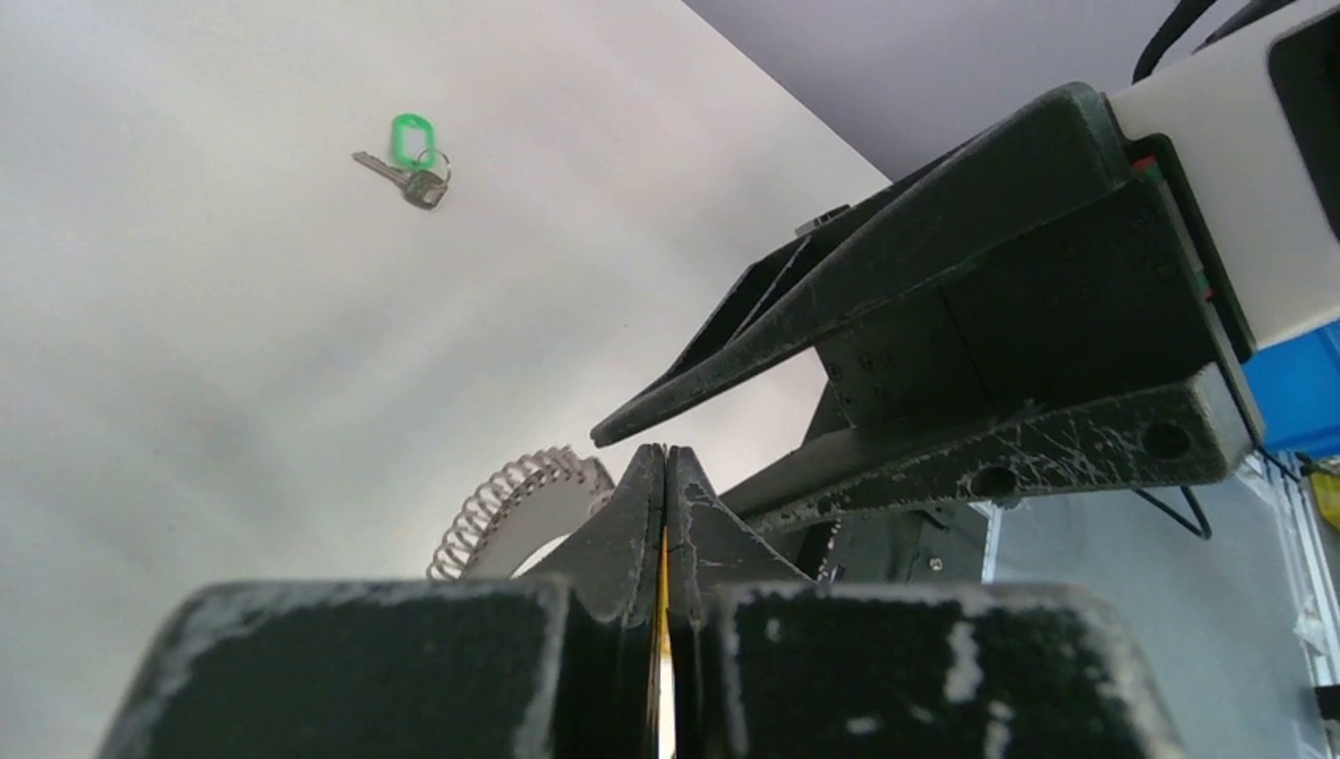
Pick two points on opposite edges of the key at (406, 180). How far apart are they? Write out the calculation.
Physical size ~ 5.3 cm
Opposite edges: (353, 154), (442, 198)
Apparent size = sqrt((442 - 353)**2 + (198 - 154)**2) = 99 px
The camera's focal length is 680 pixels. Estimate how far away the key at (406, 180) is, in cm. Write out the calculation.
Depth = focal length * physical size / apparent size = 680 * 5.3 / 99 = 36.4 cm
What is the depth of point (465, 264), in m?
0.387
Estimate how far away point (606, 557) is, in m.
0.086
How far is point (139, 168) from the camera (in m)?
0.324
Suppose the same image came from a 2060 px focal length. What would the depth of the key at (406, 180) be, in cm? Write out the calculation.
Depth = focal length * physical size / apparent size = 2060 * 5.3 / 99 = 110.3 cm
